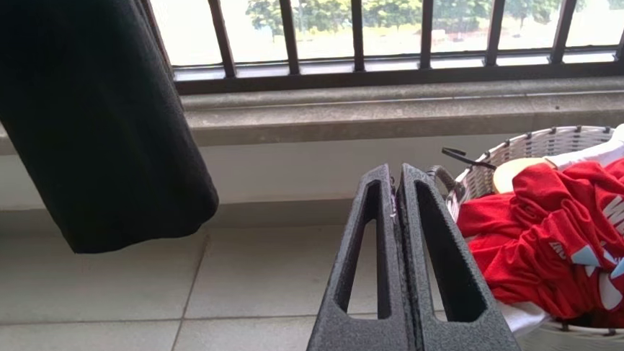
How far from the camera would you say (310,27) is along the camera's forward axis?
914mm

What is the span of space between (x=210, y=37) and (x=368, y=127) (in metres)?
0.356

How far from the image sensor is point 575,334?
0.445 m

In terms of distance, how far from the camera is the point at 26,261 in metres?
1.071

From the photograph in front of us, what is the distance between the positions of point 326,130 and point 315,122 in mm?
25

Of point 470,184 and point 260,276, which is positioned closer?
point 470,184

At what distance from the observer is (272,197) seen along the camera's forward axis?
3.338 feet

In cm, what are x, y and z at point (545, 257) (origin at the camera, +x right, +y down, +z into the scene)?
(23.4, 8.2, 45.1)

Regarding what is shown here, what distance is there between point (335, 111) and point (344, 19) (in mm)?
171

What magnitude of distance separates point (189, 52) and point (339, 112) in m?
0.326

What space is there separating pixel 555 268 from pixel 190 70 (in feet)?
2.529

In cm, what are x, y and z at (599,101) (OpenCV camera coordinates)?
(53.8, -13.9, 84.4)

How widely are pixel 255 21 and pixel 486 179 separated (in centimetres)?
53.0

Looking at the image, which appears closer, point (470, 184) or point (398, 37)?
point (470, 184)

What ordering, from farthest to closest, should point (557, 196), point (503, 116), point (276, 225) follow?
point (276, 225), point (503, 116), point (557, 196)

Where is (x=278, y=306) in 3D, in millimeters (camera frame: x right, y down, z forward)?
(-66, 254, 903)

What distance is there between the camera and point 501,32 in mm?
883

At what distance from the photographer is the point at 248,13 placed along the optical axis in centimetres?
90.6

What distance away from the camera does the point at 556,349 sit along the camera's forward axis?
1.585ft

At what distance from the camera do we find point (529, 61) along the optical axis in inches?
34.23

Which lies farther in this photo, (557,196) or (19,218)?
(19,218)

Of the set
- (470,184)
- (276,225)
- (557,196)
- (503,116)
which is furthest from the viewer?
(276,225)

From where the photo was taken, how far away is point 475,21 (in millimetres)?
880
